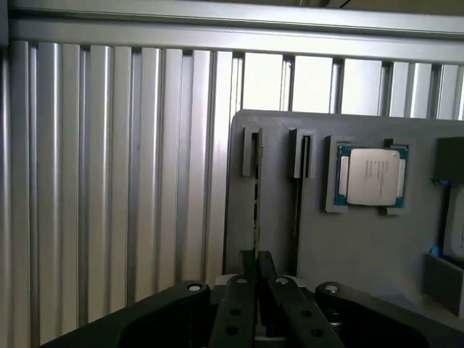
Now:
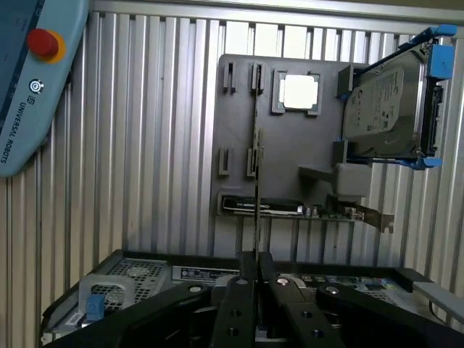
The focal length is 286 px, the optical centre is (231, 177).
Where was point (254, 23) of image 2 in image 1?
[293, 55]
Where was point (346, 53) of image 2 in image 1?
[447, 103]
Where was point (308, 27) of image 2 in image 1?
[384, 61]
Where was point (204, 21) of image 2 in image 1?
[206, 52]
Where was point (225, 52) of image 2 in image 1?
[243, 103]
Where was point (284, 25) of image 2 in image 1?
[343, 58]
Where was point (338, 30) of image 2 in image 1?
[435, 64]
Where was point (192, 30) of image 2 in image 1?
[187, 66]
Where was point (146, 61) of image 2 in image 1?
[110, 120]
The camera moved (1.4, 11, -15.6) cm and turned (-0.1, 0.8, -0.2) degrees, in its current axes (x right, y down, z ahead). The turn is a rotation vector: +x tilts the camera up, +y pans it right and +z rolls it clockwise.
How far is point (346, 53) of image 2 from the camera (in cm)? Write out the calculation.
In image 1: (447, 103)
Lens distortion: small
Without the rotation = (447, 103) rotated by (0.1, -0.8, 0.2) degrees = (441, 104)
Shift in x = 441 − 346 = 95 px
Pixels from centre = 441 − 231 = 210 px
Depth = (focal length × move right − pixels from centre × move ahead) / shift = (286 × 1.4 − 210 × (-15.6)) / 95 = (400.4 − (-3276)) / 95 = 3676.4 / 95 = 38.7 cm
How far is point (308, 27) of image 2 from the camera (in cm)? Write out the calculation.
In image 1: (384, 61)
Lens distortion: small
Without the rotation = (384, 61) rotated by (0.1, -0.8, 0.2) degrees = (379, 62)
Shift in x = 379 − 308 = 71 px
Pixels from centre = 379 − 231 = 148 px
Depth = (focal length × move right − pixels from centre × move ahead) / shift = (286 × 1.4 − 148 × (-15.6)) / 71 = (400.4 − (-2308.8)) / 71 = 2709.2 / 71 = 38.2 cm
